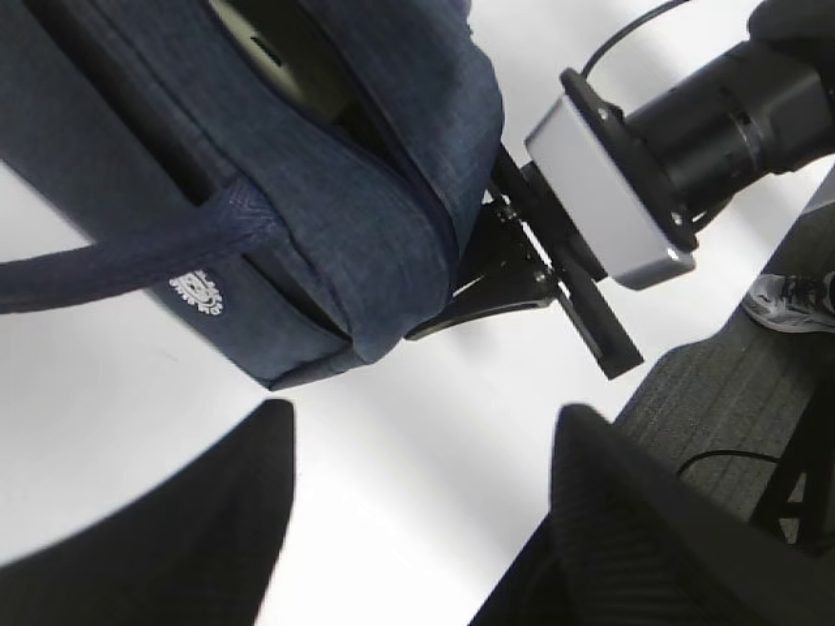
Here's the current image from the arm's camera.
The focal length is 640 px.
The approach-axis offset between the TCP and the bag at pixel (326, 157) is 8.4 centimeters.
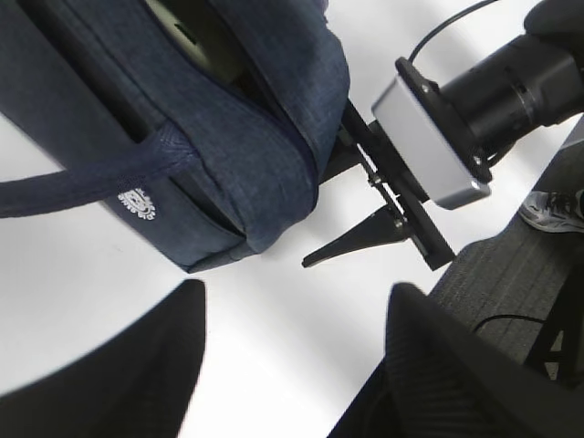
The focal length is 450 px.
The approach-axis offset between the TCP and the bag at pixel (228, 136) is 7.5 centimeters.
